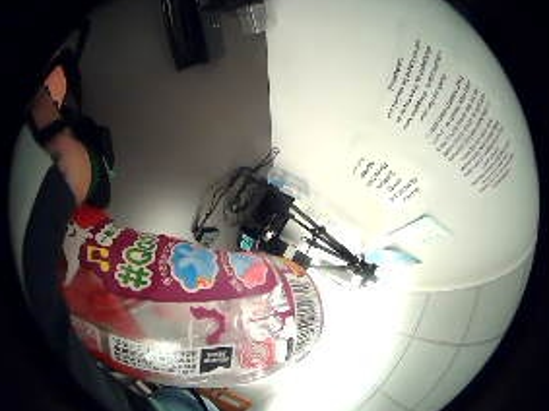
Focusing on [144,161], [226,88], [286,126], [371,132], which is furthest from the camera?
[286,126]

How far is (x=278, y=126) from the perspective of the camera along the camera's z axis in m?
0.46

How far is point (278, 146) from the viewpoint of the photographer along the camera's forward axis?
1.771ft

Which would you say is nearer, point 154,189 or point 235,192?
point 154,189

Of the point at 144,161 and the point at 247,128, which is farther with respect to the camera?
the point at 247,128

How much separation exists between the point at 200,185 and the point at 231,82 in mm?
230

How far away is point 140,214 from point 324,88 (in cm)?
47.2

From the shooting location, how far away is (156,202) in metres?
0.21

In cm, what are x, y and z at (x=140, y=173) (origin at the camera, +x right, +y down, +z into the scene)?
(-19.9, -4.8, 16.5)

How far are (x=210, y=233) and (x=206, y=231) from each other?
0.02 meters

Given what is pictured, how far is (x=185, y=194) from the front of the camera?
0.27 m

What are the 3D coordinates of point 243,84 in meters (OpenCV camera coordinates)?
(-0.068, -0.269, 0.259)

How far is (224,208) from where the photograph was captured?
447 millimetres

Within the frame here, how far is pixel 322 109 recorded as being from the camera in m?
0.34

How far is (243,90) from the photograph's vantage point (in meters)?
0.27

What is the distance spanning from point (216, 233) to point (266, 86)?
0.47 meters

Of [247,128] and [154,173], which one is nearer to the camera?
[154,173]

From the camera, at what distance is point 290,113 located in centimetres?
39.7

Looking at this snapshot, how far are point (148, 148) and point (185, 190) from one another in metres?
0.12

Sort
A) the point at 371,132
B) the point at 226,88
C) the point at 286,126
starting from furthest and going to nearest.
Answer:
the point at 286,126 → the point at 371,132 → the point at 226,88

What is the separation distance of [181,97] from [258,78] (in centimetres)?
22.6

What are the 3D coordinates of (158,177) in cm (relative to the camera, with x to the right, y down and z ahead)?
(-18.9, -4.6, 19.5)

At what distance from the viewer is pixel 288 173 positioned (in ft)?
2.11
